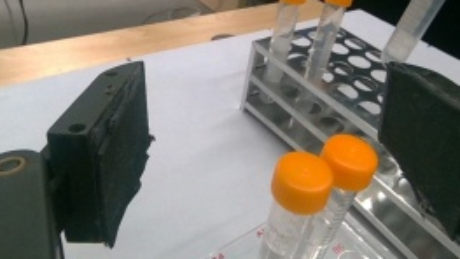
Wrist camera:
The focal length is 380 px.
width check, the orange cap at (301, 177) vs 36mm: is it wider No.
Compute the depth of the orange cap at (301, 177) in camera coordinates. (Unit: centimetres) 13.1cm.
